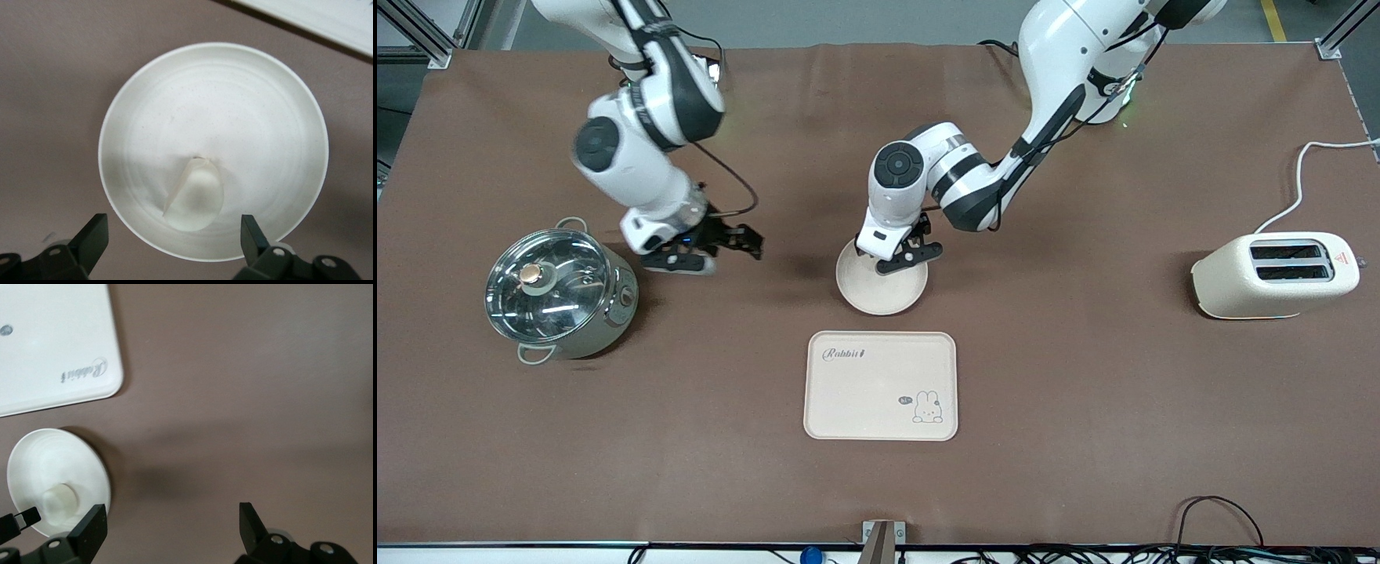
> Estimate how far from the lens the plate seen at [58, 458] is. (Unit: inches) A rough figure will do. Answer in a sentence.
That's 15 in.
> Depth of the tray seen at [52, 342] from the viewer? (Unit: inches) A rough figure will do. Tell me briefly.
14 in from the camera.
> the bun seen at [58, 500] further than 30 in from cam
Return a boolean.
False
> How far is pixel [172, 427] from me, looking through this camera? (Unit: inches) A rough figure will do. Tell me briefly.
13 in from the camera.
> quick q: pixel [159, 414] farther from cam than pixel [246, 306]? Return a boolean.
True
> Estimate how far from the lens pixel [108, 388] is. (Unit: inches) A rough figure will do. Tell me briefly.
Approximately 14 in.
> Identify whichever of pixel [242, 461] and pixel [18, 383] lies farther from the camera. Answer in a sentence.
My answer is pixel [18, 383].
> Give me the depth of pixel [258, 312]. (Unit: inches) A rough figure will do. Tell me briefly.
Around 11 in.
